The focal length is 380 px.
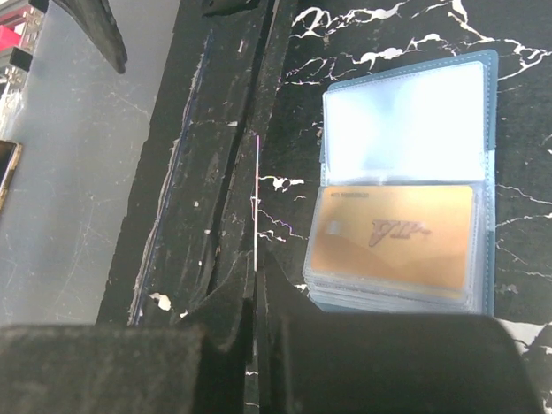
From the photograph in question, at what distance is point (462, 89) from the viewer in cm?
20.5

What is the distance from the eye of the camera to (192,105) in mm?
367

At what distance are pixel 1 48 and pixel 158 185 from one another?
1.839 feet

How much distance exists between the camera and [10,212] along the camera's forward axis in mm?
545

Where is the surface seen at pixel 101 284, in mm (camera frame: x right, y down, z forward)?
(-179, 79, 383)

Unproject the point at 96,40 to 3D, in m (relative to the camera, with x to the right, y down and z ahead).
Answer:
(-0.057, -0.053, 0.119)

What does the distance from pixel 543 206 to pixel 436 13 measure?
0.140 meters

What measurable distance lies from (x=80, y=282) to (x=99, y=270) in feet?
0.112

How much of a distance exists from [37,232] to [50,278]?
8.1cm

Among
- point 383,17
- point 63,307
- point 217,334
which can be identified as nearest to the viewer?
point 217,334

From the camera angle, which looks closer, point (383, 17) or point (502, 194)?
point (502, 194)

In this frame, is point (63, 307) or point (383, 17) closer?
point (383, 17)

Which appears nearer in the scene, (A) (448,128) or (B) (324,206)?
(A) (448,128)

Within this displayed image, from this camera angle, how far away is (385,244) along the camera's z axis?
0.216m

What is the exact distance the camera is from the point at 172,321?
0.323 meters

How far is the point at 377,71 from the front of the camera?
0.266m

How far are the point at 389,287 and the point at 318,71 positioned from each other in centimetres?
17.2

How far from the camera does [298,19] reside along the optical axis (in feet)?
1.040

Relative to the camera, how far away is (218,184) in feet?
1.078

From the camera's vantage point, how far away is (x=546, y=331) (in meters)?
0.185

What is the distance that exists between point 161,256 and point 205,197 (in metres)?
0.070

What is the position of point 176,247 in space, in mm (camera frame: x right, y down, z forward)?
(-89, 36, 340)

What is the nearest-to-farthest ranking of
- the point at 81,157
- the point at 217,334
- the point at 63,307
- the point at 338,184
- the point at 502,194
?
the point at 217,334 → the point at 502,194 → the point at 338,184 → the point at 63,307 → the point at 81,157
